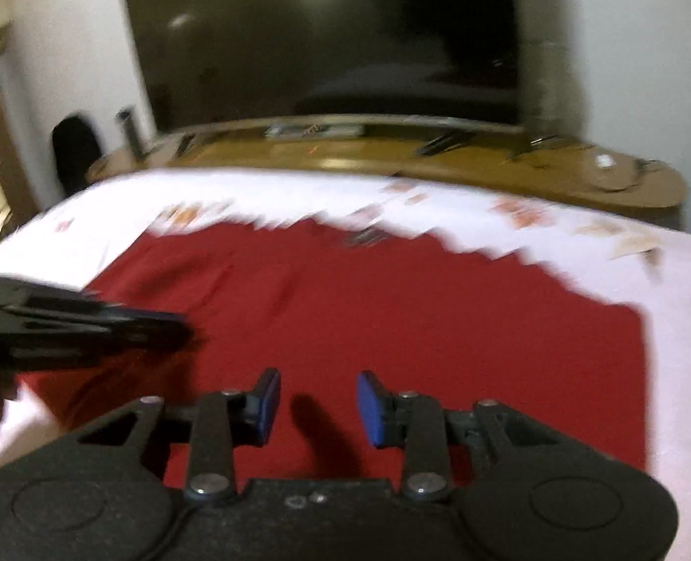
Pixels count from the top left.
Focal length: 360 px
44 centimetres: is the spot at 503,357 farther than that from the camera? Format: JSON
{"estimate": false}
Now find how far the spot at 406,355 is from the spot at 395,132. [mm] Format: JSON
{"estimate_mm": 785}
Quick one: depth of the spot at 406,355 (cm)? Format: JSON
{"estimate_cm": 20.9}
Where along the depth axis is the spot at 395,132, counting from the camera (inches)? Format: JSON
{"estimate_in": 34.2}
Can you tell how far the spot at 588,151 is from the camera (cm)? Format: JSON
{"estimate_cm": 78.0}
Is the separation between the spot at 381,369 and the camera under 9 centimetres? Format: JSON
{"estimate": false}
